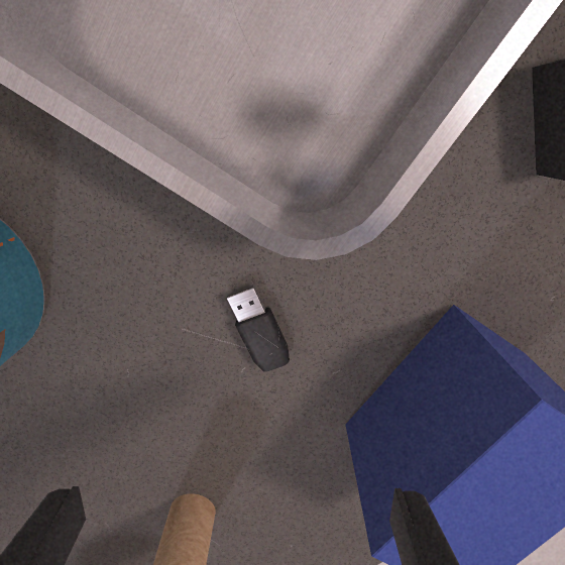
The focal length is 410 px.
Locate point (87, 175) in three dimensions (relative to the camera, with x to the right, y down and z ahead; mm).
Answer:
(-74, -41, 156)

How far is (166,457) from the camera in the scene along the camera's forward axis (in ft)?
0.673

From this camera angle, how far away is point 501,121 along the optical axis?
14.9cm

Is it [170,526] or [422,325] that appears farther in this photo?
[170,526]

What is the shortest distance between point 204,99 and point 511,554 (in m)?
0.184

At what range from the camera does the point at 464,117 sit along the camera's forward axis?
4.27 inches

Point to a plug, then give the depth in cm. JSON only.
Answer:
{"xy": [258, 329], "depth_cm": 16.9}

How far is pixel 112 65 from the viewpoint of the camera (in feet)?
0.460

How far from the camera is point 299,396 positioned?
7.54 inches

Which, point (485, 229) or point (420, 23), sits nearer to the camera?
point (420, 23)

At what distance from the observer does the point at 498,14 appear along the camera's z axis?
0.116 metres

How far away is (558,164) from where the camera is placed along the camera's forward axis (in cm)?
14.0

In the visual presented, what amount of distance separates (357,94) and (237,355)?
0.115 metres

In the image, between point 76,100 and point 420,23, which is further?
point 420,23

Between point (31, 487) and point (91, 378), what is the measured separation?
7.8 centimetres

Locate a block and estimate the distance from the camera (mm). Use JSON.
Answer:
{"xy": [464, 445], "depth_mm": 128}

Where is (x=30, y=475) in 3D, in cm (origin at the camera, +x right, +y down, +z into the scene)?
(-12.8, 9.8, 21.0)

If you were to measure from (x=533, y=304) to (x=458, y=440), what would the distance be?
0.253 feet

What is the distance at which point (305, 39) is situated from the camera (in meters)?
0.137
